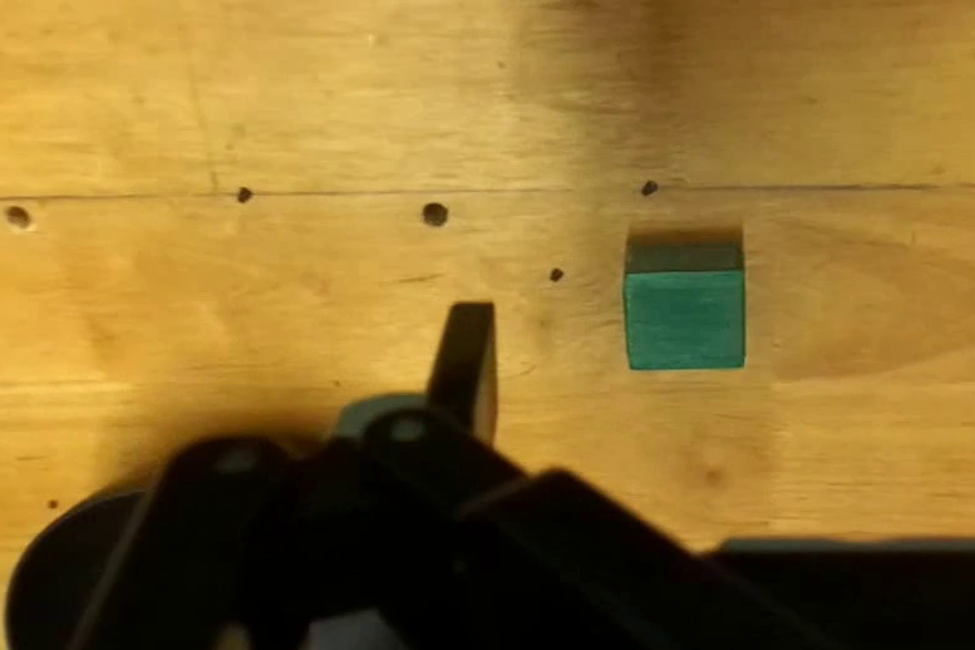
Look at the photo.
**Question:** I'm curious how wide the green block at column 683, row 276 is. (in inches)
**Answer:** 1.7

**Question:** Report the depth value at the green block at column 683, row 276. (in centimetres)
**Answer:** 32.3

